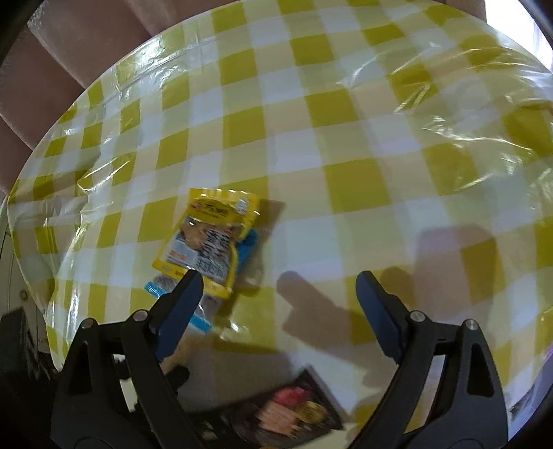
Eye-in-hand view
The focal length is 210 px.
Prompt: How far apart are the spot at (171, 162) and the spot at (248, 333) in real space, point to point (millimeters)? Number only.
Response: 236

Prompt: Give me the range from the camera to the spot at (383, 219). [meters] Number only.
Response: 0.168

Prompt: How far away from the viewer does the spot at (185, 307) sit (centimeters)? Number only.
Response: 8.2

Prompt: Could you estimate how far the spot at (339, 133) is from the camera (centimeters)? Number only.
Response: 21.5

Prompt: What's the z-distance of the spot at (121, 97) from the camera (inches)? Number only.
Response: 11.4

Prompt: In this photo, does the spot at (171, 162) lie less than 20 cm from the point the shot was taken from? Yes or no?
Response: No

